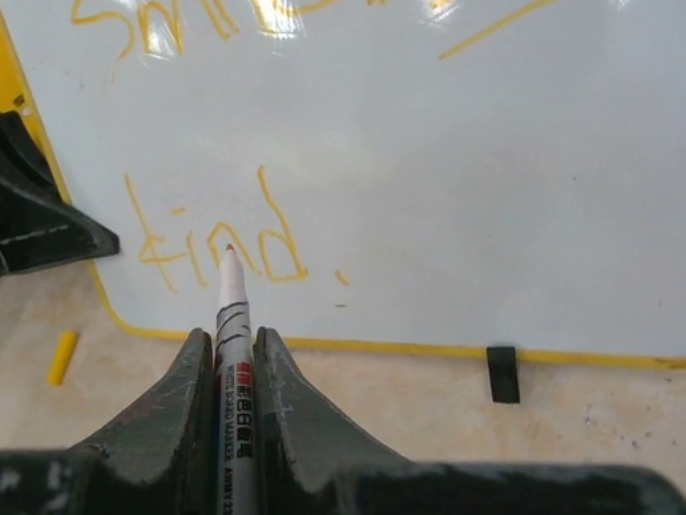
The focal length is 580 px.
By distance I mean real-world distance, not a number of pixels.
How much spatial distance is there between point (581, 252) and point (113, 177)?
249 millimetres

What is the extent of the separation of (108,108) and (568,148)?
23.1 centimetres

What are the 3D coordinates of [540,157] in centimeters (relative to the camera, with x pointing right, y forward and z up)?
(8.0, 25.2, 4.1)

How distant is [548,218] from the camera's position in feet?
0.860

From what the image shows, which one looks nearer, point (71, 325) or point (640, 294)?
point (640, 294)

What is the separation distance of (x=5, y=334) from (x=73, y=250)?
0.170 meters

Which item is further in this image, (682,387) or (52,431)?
(52,431)

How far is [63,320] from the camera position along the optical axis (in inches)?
17.27

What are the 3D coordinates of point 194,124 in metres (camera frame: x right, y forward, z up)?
(-0.078, 0.294, 0.070)

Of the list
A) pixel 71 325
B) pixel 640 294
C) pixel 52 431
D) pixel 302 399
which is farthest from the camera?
pixel 71 325

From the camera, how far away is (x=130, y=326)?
379mm

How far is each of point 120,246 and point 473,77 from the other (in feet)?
0.756

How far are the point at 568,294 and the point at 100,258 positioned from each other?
10.77 inches

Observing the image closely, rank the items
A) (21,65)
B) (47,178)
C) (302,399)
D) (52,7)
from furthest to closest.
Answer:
(47,178) → (21,65) → (52,7) → (302,399)

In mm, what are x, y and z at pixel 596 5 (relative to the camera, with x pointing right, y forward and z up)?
(90, 222, 90)

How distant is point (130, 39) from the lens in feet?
0.926

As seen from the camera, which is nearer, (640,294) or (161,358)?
(640,294)

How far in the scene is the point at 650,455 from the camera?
290 mm

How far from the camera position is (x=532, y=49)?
0.234m

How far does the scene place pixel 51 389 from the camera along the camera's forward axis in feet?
1.348

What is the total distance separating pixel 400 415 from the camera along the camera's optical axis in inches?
12.99

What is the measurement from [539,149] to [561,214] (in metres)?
0.030

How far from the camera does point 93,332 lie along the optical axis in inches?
16.66
